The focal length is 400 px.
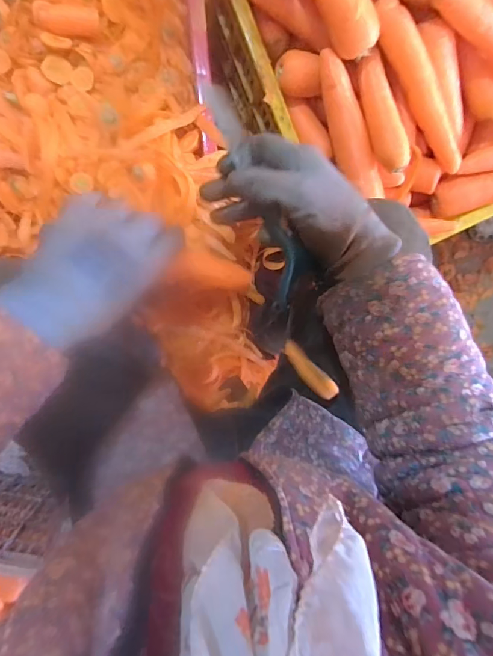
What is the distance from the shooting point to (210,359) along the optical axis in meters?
0.76

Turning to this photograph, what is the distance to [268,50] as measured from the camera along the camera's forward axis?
0.56 metres

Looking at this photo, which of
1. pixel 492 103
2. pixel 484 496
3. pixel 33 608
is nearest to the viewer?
pixel 33 608

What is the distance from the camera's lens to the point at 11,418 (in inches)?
10.32

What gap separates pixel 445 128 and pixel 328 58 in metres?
0.18

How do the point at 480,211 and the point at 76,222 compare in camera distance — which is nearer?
the point at 76,222

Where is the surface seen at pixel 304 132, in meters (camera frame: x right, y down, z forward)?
(0.082, -0.277, 0.577)

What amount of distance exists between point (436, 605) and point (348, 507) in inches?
3.08

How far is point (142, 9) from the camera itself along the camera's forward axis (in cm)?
62.9

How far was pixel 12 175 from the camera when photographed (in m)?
0.60

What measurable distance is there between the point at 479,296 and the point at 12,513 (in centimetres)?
107.8

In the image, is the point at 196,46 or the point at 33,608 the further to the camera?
the point at 196,46

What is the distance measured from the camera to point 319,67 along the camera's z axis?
0.52 m

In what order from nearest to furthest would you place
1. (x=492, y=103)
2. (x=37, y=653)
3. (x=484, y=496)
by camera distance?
(x=37, y=653), (x=484, y=496), (x=492, y=103)

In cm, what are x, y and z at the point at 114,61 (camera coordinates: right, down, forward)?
(-20.3, -40.8, 62.3)

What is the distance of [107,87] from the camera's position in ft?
2.03

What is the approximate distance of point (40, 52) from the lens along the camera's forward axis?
1.992 feet

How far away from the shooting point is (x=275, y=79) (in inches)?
21.46

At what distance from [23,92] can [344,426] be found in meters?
0.65

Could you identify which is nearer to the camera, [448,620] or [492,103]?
[448,620]

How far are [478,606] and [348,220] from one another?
24.1cm

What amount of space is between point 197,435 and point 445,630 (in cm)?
25.3

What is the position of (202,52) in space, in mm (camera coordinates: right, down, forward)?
(-59, -372, 548)
